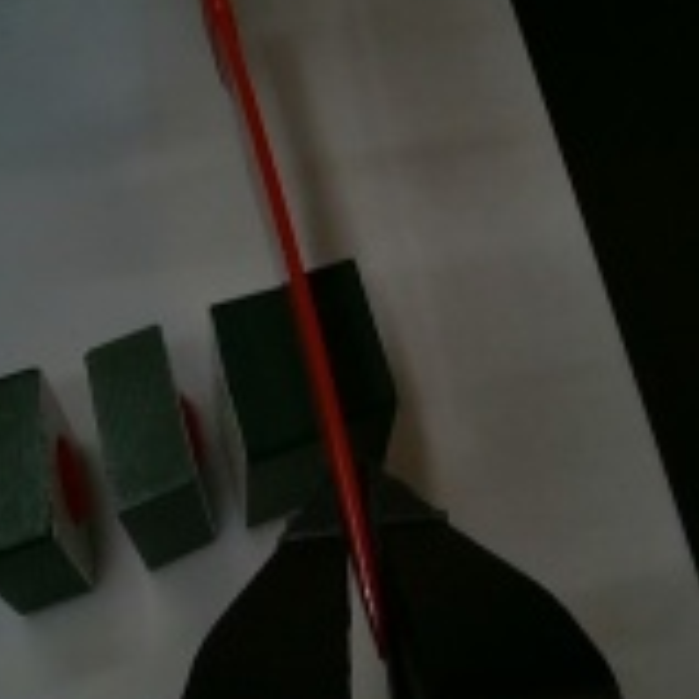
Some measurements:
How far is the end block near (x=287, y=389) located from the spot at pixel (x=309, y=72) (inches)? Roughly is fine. 5 inches.
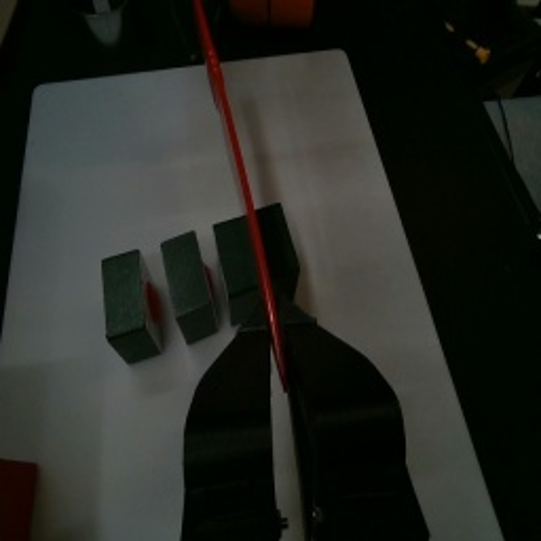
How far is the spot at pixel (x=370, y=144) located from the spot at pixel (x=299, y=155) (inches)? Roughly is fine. 2 inches.
